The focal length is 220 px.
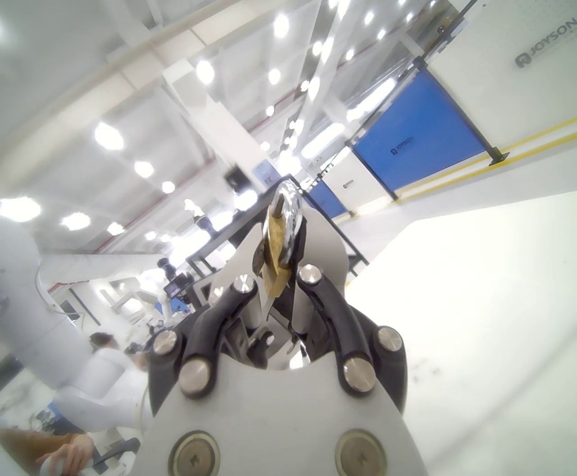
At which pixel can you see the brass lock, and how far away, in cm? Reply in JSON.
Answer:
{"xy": [275, 266], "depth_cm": 11.2}

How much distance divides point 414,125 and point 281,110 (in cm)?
312.0

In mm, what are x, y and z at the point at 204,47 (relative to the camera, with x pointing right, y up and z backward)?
(-943, 2074, -2344)

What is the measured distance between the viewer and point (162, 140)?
11.028 ft

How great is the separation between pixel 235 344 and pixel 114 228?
5.521 meters

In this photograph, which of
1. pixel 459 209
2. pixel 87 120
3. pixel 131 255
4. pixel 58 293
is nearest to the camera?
pixel 459 209

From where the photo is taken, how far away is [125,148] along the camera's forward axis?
3.026 metres

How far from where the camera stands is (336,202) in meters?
4.244

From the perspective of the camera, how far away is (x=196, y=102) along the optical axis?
2567mm

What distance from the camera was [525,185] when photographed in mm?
1334

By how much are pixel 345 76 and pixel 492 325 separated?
5672 mm

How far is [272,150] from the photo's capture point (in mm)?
5417

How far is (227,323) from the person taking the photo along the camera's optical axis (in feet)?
0.246

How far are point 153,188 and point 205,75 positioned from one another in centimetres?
238.6

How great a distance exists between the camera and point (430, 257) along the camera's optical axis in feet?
1.492

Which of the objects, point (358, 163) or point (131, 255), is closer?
point (358, 163)

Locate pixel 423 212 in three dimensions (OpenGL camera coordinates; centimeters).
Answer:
(148.0, 18.7, -231.7)

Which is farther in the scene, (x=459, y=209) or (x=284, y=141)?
(x=284, y=141)
